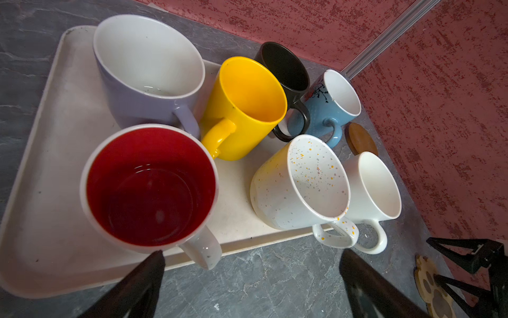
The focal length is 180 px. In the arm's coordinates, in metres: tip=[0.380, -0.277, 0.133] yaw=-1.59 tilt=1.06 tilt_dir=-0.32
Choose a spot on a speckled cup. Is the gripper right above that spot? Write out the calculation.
Speckled cup: at (290, 186)
Where the gripper would land: (214, 263)
Gap right in the picture ~ 0.055 m
Gap up in the picture ~ 0.058 m
Picture right, in the arm's axes = (cos(yaw), sin(yaw)) = (cos(-1.59), sin(-1.59)) = (-0.019, -1.000)
Picture up, in the arm's axes = (-sin(yaw), cos(yaw)) = (1.000, -0.019)
Move = gap right * picture right + gap up * picture up = 0.055 * (-0.019, -1.000) + 0.058 * (1.000, -0.019) = (0.057, -0.056) m
Goal = tip + move = (0.380, -0.277) + (0.057, -0.056) = (0.437, -0.333) m
Length of the move = sqrt(0.057**2 + (-0.056)**2) = 0.080 m
Lined up (within 0.02 m)? 0.080 >= 0.02, so no
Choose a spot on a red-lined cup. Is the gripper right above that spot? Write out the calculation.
Red-lined cup: at (149, 184)
Where the gripper would land: (214, 263)
Gap right in the picture ~ -0.060 m
Gap up in the picture ~ 0.068 m
Picture right, in the arm's axes = (cos(yaw), sin(yaw)) = (cos(-1.59), sin(-1.59)) = (-0.019, -1.000)
Picture up, in the arm's axes = (-sin(yaw), cos(yaw)) = (1.000, -0.019)
Move = gap right * picture right + gap up * picture up = -0.060 * (-0.019, -1.000) + 0.068 * (1.000, -0.019) = (0.069, 0.059) m
Goal = tip + move = (0.380, -0.277) + (0.069, 0.059) = (0.449, -0.218) m
Length of the move = sqrt(0.069**2 + 0.059**2) = 0.091 m
Lined up (within 0.02 m)? 0.091 >= 0.02, so no
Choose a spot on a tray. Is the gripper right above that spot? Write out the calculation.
Tray: at (57, 259)
Where the gripper would land: (214, 263)
Gap right in the picture ~ -0.110 m
Gap up in the picture ~ 0.005 m
Picture right, in the arm's axes = (cos(yaw), sin(yaw)) = (cos(-1.59), sin(-1.59)) = (-0.019, -1.000)
Picture up, in the arm's axes = (-sin(yaw), cos(yaw)) = (1.000, -0.019)
Move = gap right * picture right + gap up * picture up = -0.110 * (-0.019, -1.000) + 0.005 * (1.000, -0.019) = (0.007, 0.110) m
Goal = tip + move = (0.380, -0.277) + (0.007, 0.110) = (0.387, -0.167) m
Length of the move = sqrt(0.007**2 + 0.110**2) = 0.110 m
Lined up (within 0.02 m)? 0.110 >= 0.02, so no
